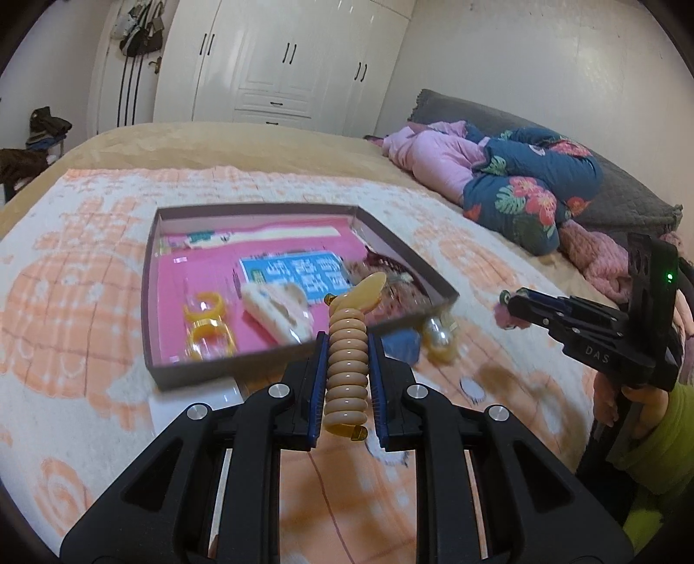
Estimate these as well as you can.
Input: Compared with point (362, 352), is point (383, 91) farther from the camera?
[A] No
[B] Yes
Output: [B]
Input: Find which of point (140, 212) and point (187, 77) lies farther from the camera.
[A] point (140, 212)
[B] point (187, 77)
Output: [B]
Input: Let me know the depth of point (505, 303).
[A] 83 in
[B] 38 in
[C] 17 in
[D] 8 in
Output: [D]
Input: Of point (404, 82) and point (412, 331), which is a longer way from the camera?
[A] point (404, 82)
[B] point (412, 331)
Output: [A]
